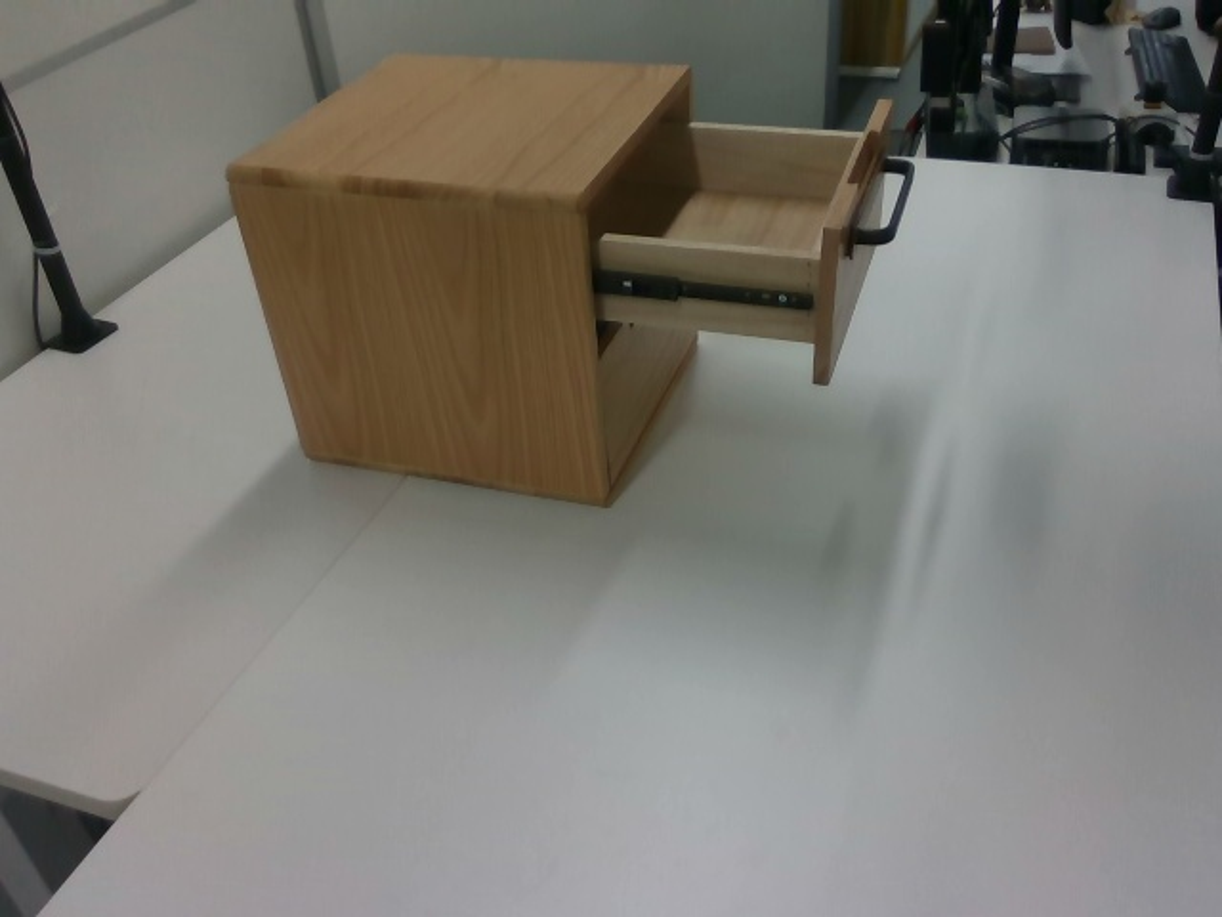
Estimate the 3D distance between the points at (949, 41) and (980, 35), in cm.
10.2
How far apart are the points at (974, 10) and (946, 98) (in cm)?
8.4
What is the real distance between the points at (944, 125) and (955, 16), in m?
0.09
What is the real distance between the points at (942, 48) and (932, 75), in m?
0.04
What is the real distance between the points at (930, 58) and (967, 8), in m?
0.06
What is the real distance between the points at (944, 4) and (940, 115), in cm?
9.3
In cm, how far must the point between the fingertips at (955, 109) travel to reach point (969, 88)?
4.3
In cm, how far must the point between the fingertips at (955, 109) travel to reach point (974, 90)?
4.4
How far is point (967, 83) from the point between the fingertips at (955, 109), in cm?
4.4
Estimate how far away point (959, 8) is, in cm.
99.5
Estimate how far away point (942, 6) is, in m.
1.00
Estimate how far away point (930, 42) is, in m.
0.99
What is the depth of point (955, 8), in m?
0.99
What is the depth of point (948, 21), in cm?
99.0
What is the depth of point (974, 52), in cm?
109.0
